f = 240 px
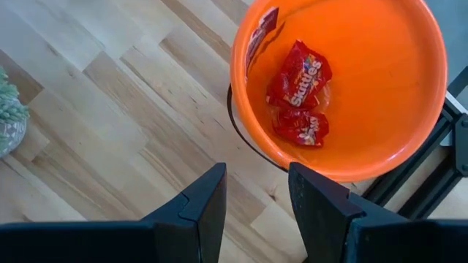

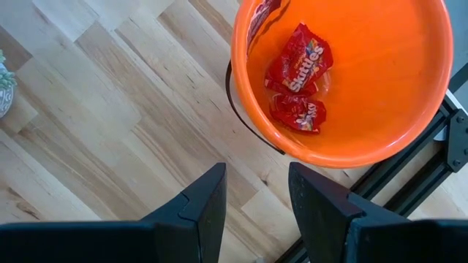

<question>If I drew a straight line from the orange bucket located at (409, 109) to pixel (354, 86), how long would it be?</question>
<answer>7.7 cm.</answer>
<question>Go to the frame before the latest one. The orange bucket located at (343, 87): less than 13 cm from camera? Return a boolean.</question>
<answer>False</answer>
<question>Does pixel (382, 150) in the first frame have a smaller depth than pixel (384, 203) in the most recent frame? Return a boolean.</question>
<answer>True</answer>
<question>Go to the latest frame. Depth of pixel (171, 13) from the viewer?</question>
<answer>28.6 cm.</answer>
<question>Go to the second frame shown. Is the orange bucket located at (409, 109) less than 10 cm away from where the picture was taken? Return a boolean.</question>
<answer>False</answer>
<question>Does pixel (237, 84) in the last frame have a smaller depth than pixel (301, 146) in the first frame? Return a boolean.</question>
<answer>True</answer>
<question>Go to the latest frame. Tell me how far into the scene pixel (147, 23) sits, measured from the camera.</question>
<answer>28.4 cm.</answer>
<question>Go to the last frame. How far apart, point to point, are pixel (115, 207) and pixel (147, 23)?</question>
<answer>23.0 cm.</answer>
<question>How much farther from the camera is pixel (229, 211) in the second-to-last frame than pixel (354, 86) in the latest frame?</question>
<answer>4.6 cm.</answer>
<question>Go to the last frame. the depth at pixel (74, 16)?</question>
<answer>27.5 cm.</answer>
